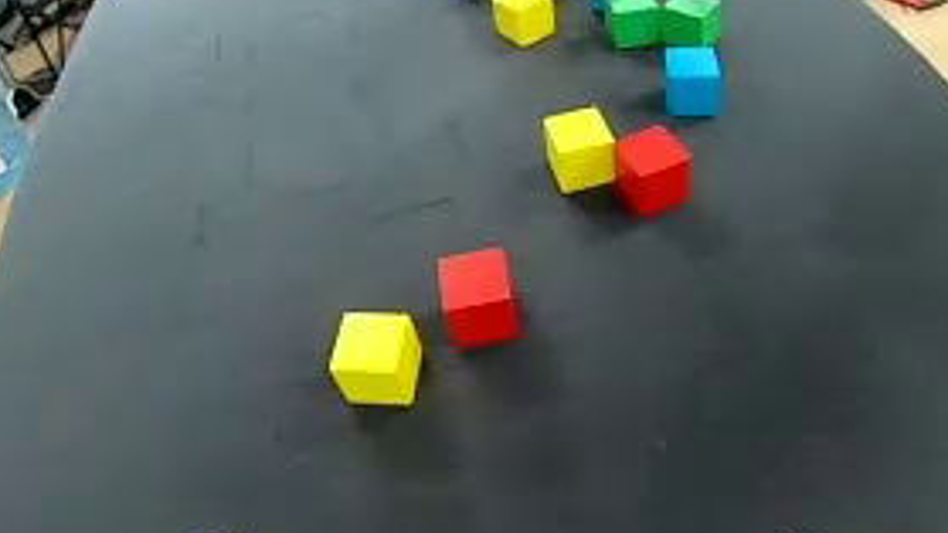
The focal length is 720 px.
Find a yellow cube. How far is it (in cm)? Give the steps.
Position in the image: (382, 347)
Endpoints: (331, 359), (419, 359)
Size in the image = 419 - 331 = 88 px
Real size ≈ 3.8 cm
Distance from the camera = focal length × real size / size in the image = 720 × 3.8 / 88 = 31.1 cm
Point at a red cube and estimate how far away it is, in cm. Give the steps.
Position in the image: (470, 280)
Endpoints: (470, 252), (488, 345)
Size in the image = √((488 - 470)² + (345 - 252)²) = 95 px
Real size ≈ 4.3 cm
Distance from the camera = focal length × real size / size in the image = 720 × 4.3 / 95 = 32.6 cm
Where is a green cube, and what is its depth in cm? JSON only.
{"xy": [691, 15], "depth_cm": 42.7}
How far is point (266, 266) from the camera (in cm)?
38.0
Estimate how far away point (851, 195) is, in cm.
35.9
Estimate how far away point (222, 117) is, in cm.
47.9
